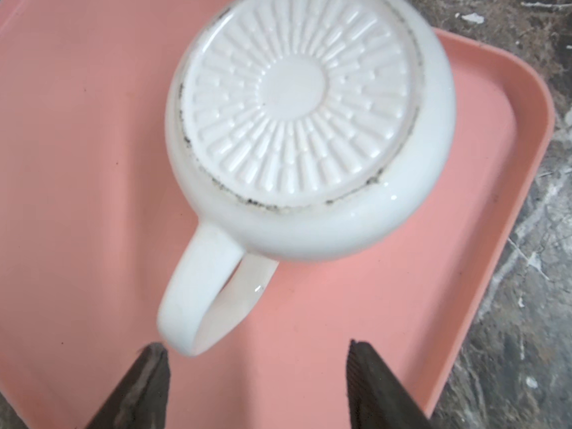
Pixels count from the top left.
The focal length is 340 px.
From the fingertips, how would one move along the gripper's axes to arrive at the white mug at (302, 112)? In millimeters, please. 14 mm to the right, 57 mm up and 34 mm forward in the gripper frame.
How distant is the pink tray at (17, 179) from the gripper fingertips? In millimeters, please. 217 mm.
